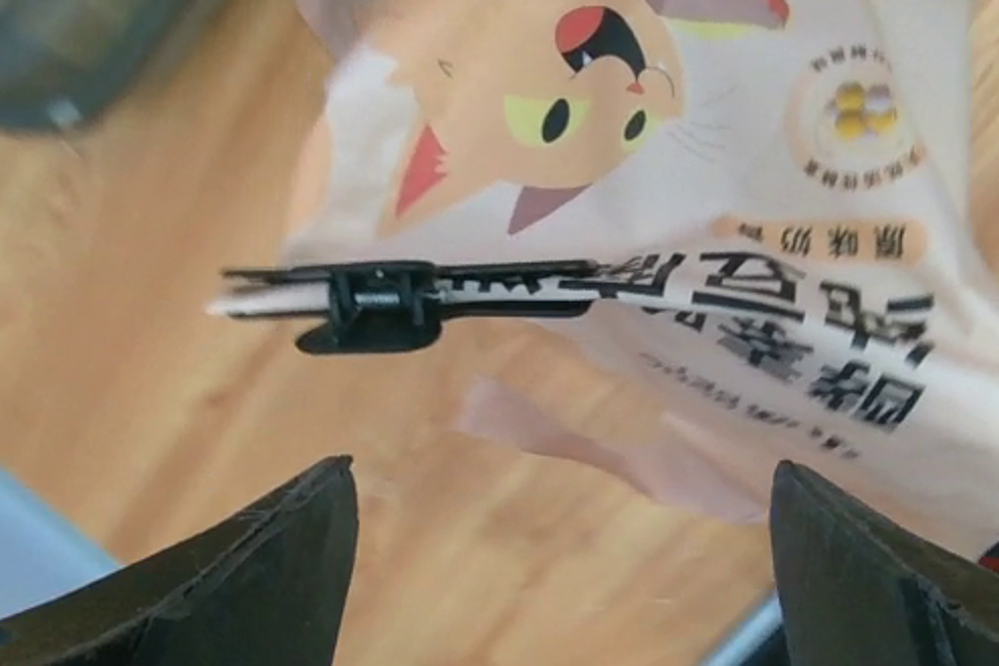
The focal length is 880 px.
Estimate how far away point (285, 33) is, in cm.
36.9
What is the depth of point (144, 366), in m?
0.42
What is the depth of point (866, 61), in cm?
22.1
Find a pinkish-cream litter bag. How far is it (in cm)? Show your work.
Location: (650, 79)
Edges: (290, 234), (964, 215)
Size in the image = sqrt((964 - 290)**2 + (234 - 215)**2) = 674 px
Real size ~ 17.7 cm
Depth = focal length * real size / size in the image = 880 * 17.7 / 674 = 23.1 cm
